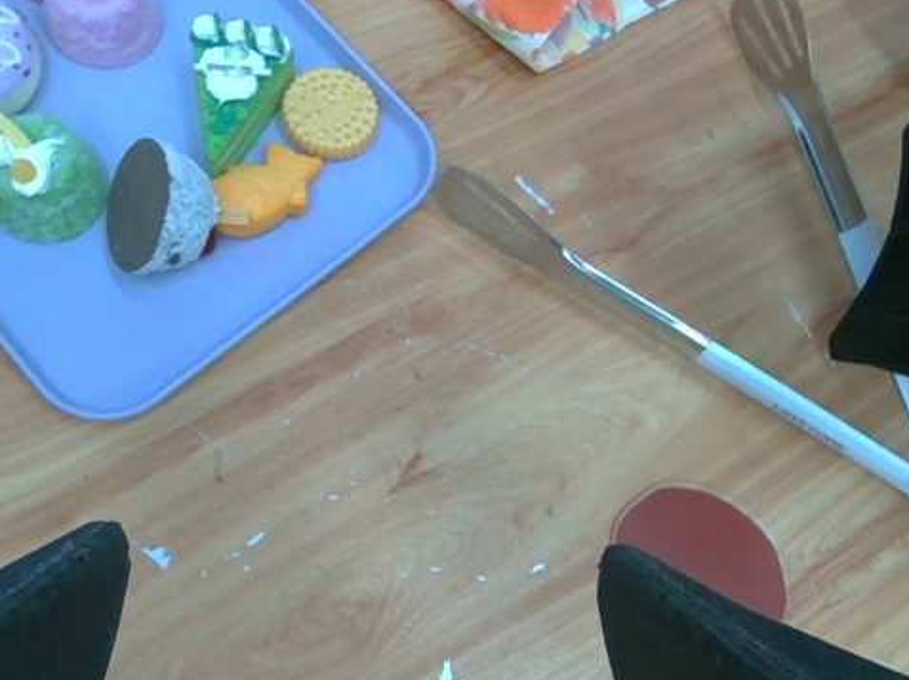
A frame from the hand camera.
Query: Which way is the round biscuit from the gripper, left or right?
Result: Left
Query: Say whether the green cake is left of the gripper.
Result: Yes
Query: Is the green cake beyond where the jaws end up after a 0.56 m advance along their pointing direction?
Result: No
Query: Distance from the jaw tips to the round biscuit along the approach axis (metres)?
Result: About 0.300 m
